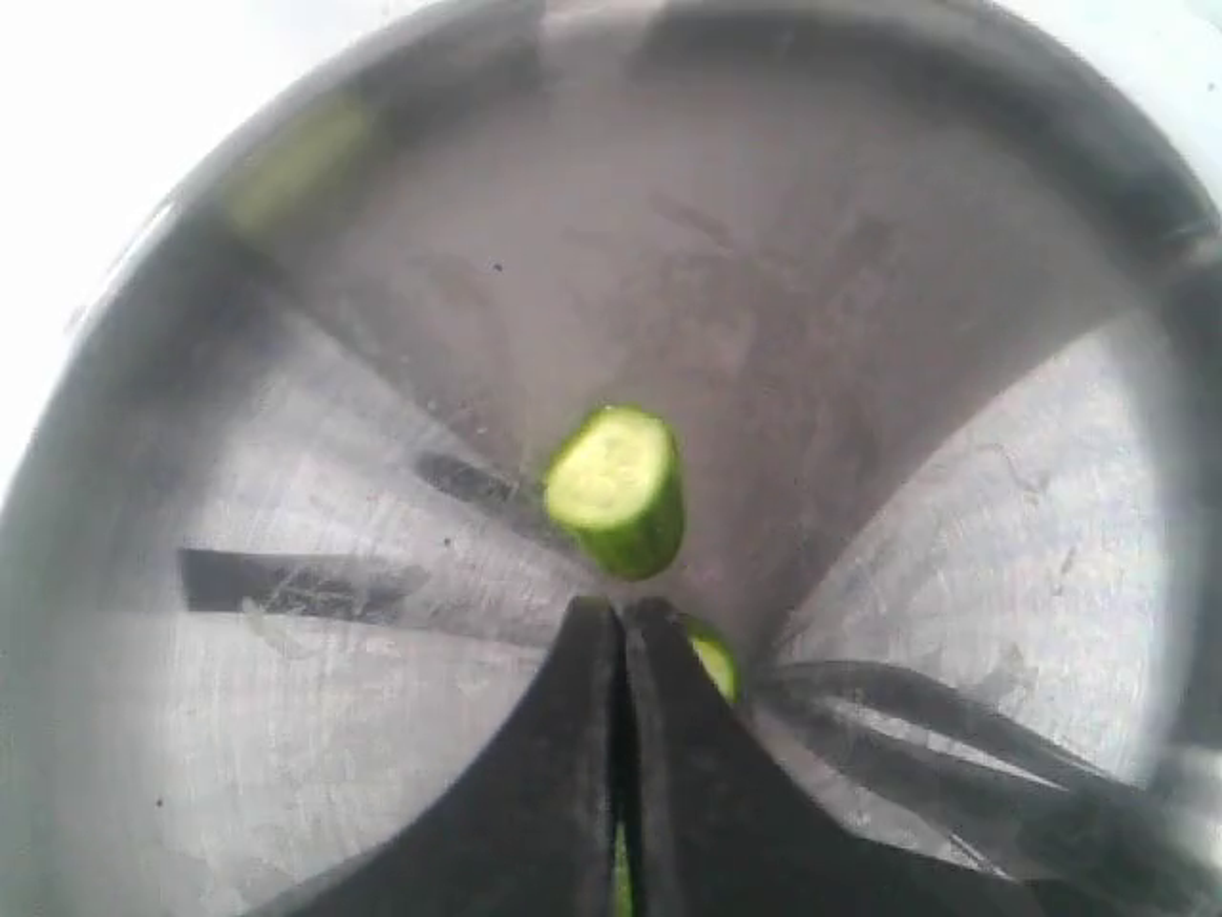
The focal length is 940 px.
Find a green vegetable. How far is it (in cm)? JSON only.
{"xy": [613, 486], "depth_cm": 15.6}
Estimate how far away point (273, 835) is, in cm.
15.5
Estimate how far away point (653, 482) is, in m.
0.154
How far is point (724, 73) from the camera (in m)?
0.166
